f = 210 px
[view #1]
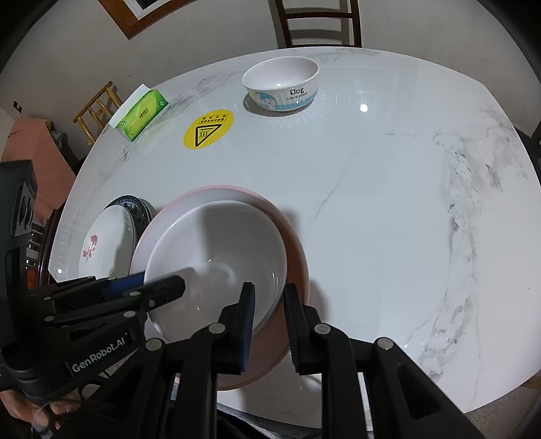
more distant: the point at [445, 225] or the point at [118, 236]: the point at [118, 236]
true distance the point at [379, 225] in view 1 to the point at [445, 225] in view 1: 0.086 m
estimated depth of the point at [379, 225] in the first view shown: 0.192 m
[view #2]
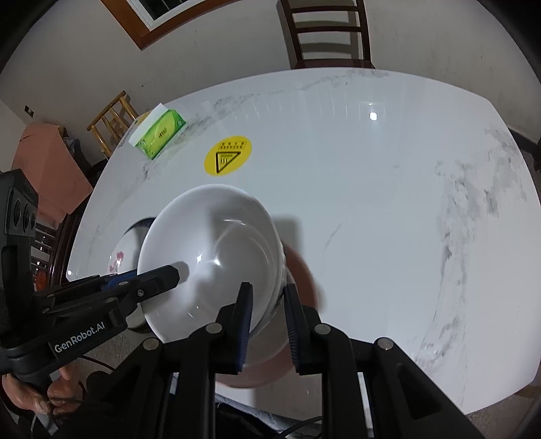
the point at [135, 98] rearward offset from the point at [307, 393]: 0.867 m
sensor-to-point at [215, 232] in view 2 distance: 0.172 m
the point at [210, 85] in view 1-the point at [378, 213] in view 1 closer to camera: the point at [378, 213] in view 1
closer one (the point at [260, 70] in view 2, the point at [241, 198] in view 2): the point at [241, 198] in view 2
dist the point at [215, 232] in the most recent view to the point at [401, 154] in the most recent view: 0.295 m
